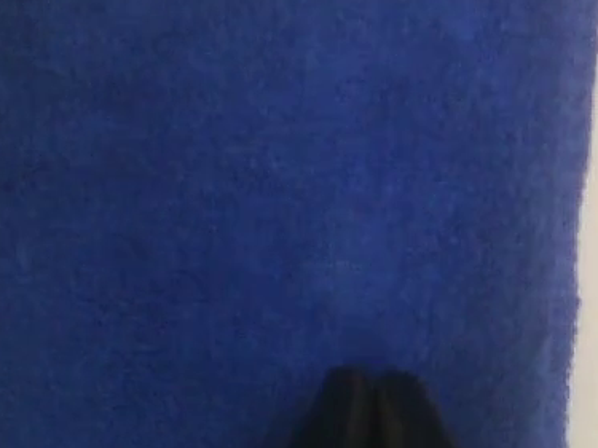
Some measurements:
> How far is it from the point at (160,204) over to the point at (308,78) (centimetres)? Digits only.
2.9
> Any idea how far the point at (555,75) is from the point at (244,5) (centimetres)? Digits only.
4.8
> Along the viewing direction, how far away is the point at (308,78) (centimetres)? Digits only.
11.7
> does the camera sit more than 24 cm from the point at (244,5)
nope
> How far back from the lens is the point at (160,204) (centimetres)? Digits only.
11.9
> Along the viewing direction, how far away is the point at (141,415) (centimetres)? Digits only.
12.2
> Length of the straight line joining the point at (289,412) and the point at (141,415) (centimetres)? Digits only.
2.2
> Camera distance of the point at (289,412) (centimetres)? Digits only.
12.2
